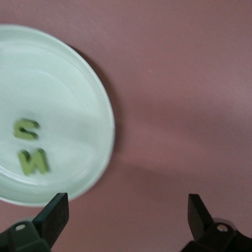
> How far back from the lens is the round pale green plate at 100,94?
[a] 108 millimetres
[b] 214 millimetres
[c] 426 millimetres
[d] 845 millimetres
[b]
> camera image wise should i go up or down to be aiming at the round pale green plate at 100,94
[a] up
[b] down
[a]
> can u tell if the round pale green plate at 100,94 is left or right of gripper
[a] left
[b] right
[a]
